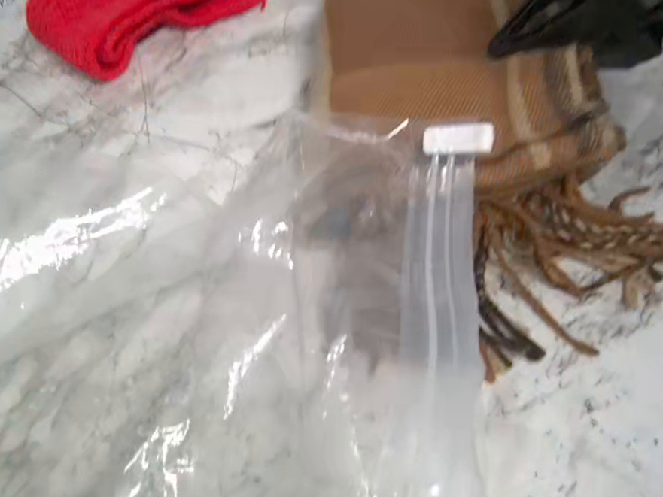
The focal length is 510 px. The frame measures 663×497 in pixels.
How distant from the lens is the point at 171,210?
318mm

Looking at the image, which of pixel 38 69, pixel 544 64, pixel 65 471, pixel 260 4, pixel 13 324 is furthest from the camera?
pixel 260 4

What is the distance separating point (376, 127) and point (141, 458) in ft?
0.732

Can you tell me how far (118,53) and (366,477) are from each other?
1.154 feet

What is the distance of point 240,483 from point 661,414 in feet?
0.635

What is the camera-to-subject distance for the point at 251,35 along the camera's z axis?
1.405 ft

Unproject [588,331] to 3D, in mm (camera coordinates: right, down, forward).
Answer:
(126, 41, 269)

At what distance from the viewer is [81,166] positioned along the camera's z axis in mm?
342

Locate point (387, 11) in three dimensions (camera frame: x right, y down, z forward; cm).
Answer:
(3.2, -13.6, 35.0)

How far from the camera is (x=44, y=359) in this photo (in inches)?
10.00

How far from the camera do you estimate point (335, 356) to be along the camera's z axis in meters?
0.258

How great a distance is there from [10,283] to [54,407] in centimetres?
8.9

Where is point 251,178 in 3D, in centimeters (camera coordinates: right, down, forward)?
(-5.3, -4.0, 33.3)

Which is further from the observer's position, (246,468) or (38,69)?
(38,69)

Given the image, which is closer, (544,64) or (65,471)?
(65,471)

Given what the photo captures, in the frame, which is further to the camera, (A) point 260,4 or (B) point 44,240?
(A) point 260,4

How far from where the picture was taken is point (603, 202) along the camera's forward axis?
1.053ft

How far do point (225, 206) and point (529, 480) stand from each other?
21.8 cm

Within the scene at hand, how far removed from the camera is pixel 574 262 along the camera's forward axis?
295 mm

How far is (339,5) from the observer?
37.0 centimetres

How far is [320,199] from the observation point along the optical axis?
0.320 m

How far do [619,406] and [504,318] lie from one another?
6.2 centimetres

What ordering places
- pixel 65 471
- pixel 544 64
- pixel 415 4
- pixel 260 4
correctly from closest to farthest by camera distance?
1. pixel 65 471
2. pixel 544 64
3. pixel 415 4
4. pixel 260 4
